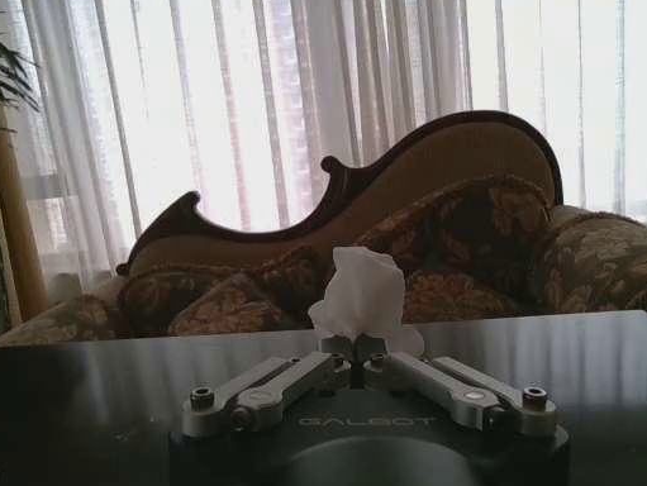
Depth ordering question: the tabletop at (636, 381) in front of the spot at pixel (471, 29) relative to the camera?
Yes.
